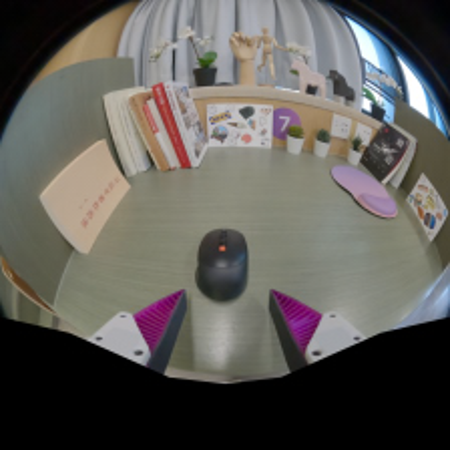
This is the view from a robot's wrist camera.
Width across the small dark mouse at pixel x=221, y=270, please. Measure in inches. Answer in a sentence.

To fit around the small dark mouse at pixel x=221, y=270, the fingers should spread 2.2 in.

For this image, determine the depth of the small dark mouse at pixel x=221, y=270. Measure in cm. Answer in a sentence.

Seen from the camera, the small dark mouse at pixel x=221, y=270 lies at a depth of 20.1 cm.

